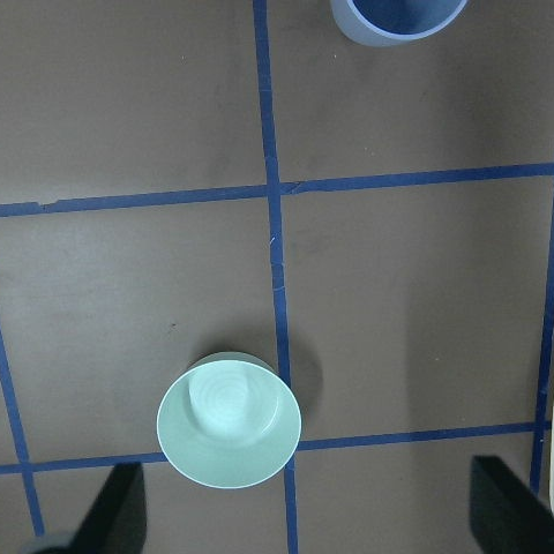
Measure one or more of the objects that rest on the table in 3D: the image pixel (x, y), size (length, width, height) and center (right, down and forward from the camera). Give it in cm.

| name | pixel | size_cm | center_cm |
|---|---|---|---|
| light green cup | [227, 423] | [11.2, 11.0, 4.0] | [-4.1, 12.3, 46.7] |

